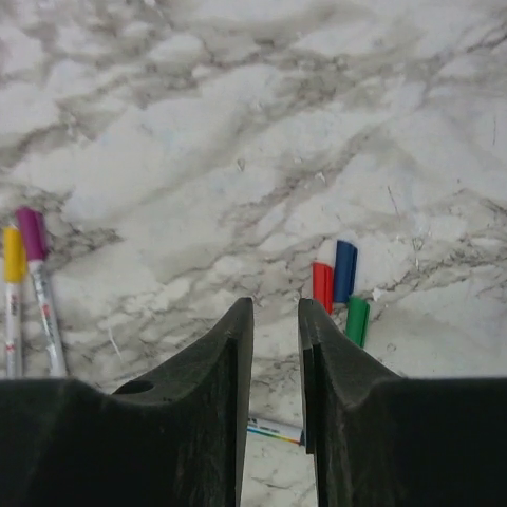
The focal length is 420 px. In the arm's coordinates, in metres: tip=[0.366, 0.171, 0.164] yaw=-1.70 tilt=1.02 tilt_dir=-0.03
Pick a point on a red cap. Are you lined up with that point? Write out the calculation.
Red cap: pixel (322, 274)
Where the gripper would land if it went straight down: (315, 309)
Gap right in the picture ≈ 0.006 m
Gap up in the picture ≈ 0.023 m
Picture right, in the arm's axes = (cos(yaw), sin(yaw)) = (cos(-1.70), sin(-1.70)) = (-0.129, -0.992)
Picture up, in the arm's axes = (-sin(yaw), cos(yaw)) = (0.992, -0.129)
Move = gap right · picture right + gap up · picture up = 0.006 · (-0.129, -0.992) + 0.023 · (0.992, -0.129) = (0.022, -0.009) m
New position = tip + move = (0.366, 0.171) + (0.022, -0.009) = (0.388, 0.162) m
Distance to move = √(0.022² + (-0.009)²) = 0.024 m
Lined up (within 0.02 m)? 0.024 ≥ 0.02, so no
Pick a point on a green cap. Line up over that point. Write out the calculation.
Green cap: pixel (358, 306)
Where the gripper would land if it went straight down: (315, 309)
Gap right in the picture ≈ 0.029 m
Gap up in the picture ≈ 0.002 m
Picture right, in the arm's axes = (cos(yaw), sin(yaw)) = (cos(-1.70), sin(-1.70)) = (-0.129, -0.992)
Picture up, in the arm's axes = (-sin(yaw), cos(yaw)) = (0.992, -0.129)
Move = gap right · picture right + gap up · picture up = 0.029 · (-0.129, -0.992) + 0.002 · (0.992, -0.129) = (-0.002, -0.029) m
New position = tip + move = (0.366, 0.171) + (-0.002, -0.029) = (0.364, 0.142) m
Distance to move = √((-0.002)² + (-0.029)²) = 0.029 m
Lined up before the move (within 0.02 m)? 0.029 ≥ 0.02, so no
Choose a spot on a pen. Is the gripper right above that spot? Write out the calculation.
Pen: pixel (32, 226)
Where the gripper would land if it went straight down: (315, 309)
Gap right in the picture ≈ -0.209 m
Gap up in the picture ≈ 0.062 m
Picture right, in the arm's axes = (cos(yaw), sin(yaw)) = (cos(-1.70), sin(-1.70)) = (-0.129, -0.992)
Picture up, in the arm's axes = (-sin(yaw), cos(yaw)) = (0.992, -0.129)
Move = gap right · picture right + gap up · picture up = -0.209 · (-0.129, -0.992) + 0.062 · (0.992, -0.129) = (0.088, 0.199) m
New position = tip + move = (0.366, 0.171) + (0.088, 0.199) = (0.454, 0.370) m
Distance to move = √(0.088² + 0.199²) = 0.218 m
Lined up (within 0.02 m)? 0.218 ≥ 0.02, so no
